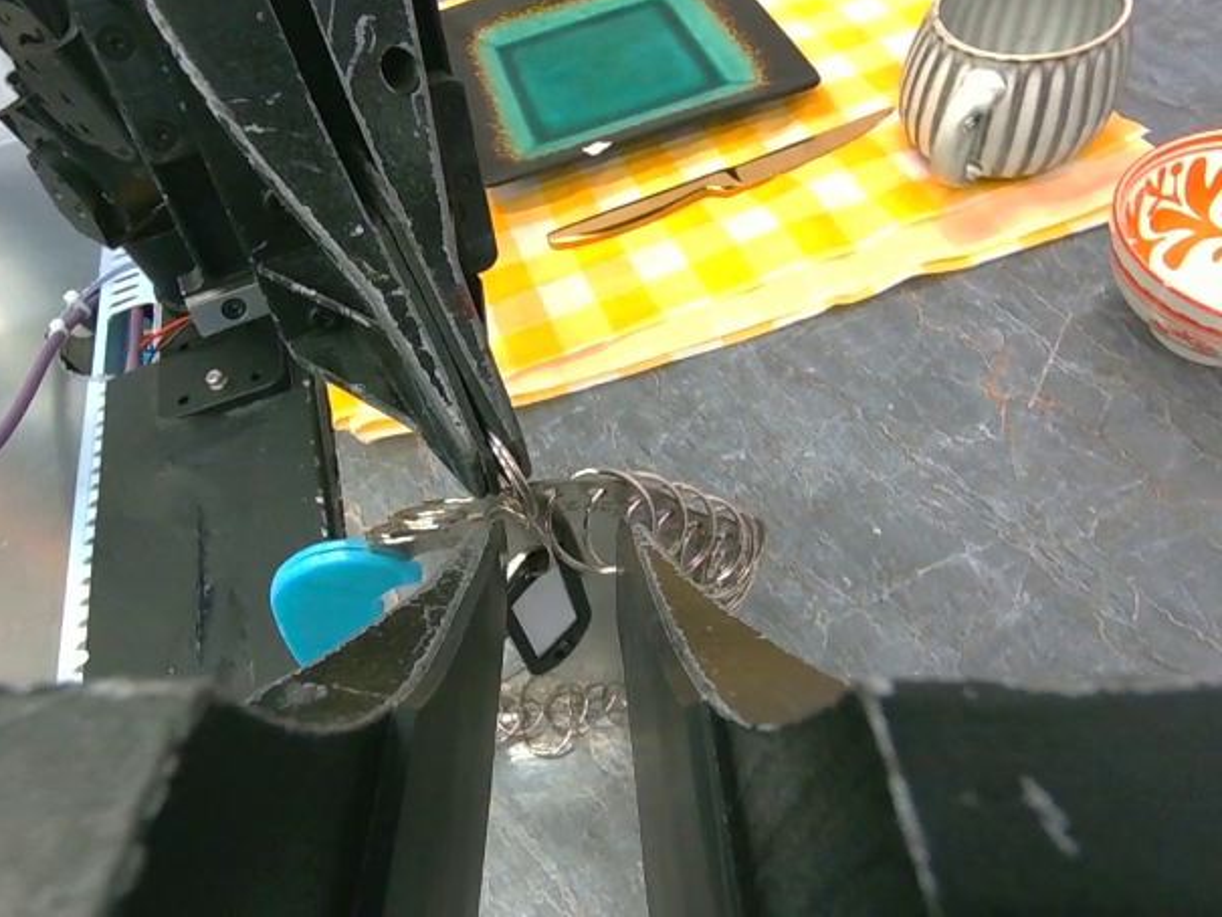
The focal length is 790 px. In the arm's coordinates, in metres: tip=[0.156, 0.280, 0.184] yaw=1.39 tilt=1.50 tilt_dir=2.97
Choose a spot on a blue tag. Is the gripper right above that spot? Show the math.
Blue tag: at (326, 592)
Where the gripper would land: (583, 607)
Error right in the image ~ -0.059 m
Error up in the image ~ 0.006 m
Image right, in the arm's axes = (cos(yaw), sin(yaw)) = (cos(1.39), sin(1.39)) = (0.180, 0.984)
Image up, in the arm's axes = (-sin(yaw), cos(yaw)) = (-0.984, 0.180)
Move = error right * image right + error up * image up = -0.059 * (0.180, 0.984) + 0.006 * (-0.984, 0.180) = (-0.017, -0.057) m
Goal = tip + move = (0.156, 0.280) + (-0.017, -0.057) = (0.139, 0.223) m
Distance to move = sqrt((-0.017)**2 + (-0.057)**2) = 0.059 m
Lined up (within 0.02 m)? 0.059 >= 0.02, so no
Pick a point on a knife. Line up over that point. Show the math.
Knife: at (748, 174)
Where the gripper would land: (583, 607)
Error right in the image ~ 0.082 m
Error up in the image ~ 0.307 m
Image right, in the arm's axes = (cos(yaw), sin(yaw)) = (cos(1.39), sin(1.39)) = (0.180, 0.984)
Image up, in the arm's axes = (-sin(yaw), cos(yaw)) = (-0.984, 0.180)
Move = error right * image right + error up * image up = 0.082 * (0.180, 0.984) + 0.307 * (-0.984, 0.180) = (-0.287, 0.136) m
Goal = tip + move = (0.156, 0.280) + (-0.287, 0.136) = (-0.131, 0.416) m
Distance to move = sqrt((-0.287)**2 + 0.136**2) = 0.318 m
Lined up already (within 0.02 m)? 0.318 >= 0.02, so no
